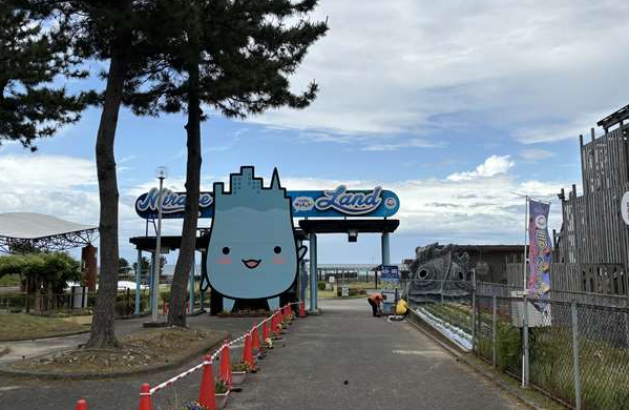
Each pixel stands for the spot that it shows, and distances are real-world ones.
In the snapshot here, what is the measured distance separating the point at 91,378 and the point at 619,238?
1229 cm

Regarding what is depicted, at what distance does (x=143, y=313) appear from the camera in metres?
32.3

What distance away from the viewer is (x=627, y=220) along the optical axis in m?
13.6

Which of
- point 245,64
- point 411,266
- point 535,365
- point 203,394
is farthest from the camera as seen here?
point 411,266

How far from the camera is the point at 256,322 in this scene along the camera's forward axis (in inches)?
1021

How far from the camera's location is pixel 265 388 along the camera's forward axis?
10.3 m

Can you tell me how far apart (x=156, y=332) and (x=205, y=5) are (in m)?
8.60

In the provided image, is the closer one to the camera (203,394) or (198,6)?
(203,394)

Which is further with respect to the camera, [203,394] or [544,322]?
[544,322]

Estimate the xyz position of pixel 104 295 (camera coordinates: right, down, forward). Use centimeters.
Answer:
(-457, 197, 1323)

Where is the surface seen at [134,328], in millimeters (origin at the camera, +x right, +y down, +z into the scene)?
(-6862, 4704, 23271)

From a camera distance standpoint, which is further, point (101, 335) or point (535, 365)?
point (101, 335)

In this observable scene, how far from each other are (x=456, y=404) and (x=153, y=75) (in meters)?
14.6

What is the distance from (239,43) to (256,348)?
8.16 meters

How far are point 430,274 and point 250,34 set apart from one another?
62.1 ft

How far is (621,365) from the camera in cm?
730

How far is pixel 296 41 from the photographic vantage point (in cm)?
1902

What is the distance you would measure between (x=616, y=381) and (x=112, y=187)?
10.4 meters

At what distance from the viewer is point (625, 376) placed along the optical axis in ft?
23.5

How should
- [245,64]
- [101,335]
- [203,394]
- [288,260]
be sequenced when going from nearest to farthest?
1. [203,394]
2. [101,335]
3. [245,64]
4. [288,260]

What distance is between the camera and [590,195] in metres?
16.4

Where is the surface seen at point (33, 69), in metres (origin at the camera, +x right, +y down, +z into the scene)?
(-9.60, -4.60, 20.42)

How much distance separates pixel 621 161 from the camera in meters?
14.9
